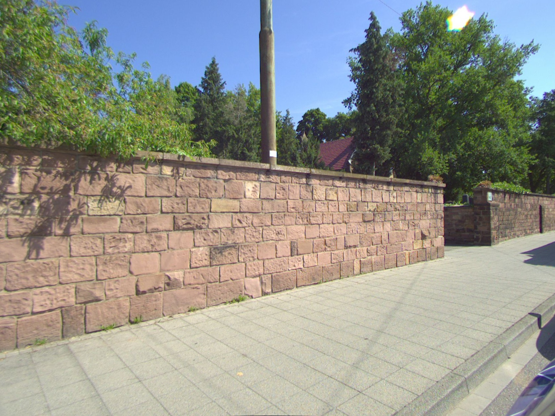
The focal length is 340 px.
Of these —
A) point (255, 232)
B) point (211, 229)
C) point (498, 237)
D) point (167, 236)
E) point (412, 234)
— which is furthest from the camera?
point (498, 237)

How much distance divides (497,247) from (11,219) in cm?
1345

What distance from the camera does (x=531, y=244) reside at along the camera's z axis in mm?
12468

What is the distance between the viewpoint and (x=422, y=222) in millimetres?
8641

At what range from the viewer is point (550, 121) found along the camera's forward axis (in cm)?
3246

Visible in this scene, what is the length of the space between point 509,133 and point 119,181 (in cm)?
3628

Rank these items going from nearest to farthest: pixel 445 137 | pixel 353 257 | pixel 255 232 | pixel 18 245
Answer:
pixel 18 245, pixel 255 232, pixel 353 257, pixel 445 137

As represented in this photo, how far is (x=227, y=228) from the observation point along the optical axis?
15.7ft

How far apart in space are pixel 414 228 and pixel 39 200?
298 inches

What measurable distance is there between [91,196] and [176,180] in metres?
0.99

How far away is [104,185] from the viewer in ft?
12.3

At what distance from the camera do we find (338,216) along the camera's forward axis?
6.44 metres

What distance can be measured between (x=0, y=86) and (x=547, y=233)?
21196mm

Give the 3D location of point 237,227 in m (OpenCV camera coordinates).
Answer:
(-0.58, 0.26, 4.93)

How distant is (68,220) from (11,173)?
651 millimetres

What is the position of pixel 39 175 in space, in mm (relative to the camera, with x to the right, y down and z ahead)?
(-2348, -303, 3347)

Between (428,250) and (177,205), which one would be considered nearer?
(177,205)

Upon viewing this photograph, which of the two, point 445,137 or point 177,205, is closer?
point 177,205

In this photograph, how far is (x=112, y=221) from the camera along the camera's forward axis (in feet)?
12.5

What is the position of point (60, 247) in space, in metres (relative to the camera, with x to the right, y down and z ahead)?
(-2.21, 0.38, 3.47)

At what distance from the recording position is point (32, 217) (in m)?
3.32

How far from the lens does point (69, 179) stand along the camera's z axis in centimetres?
352

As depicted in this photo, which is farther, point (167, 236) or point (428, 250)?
point (428, 250)
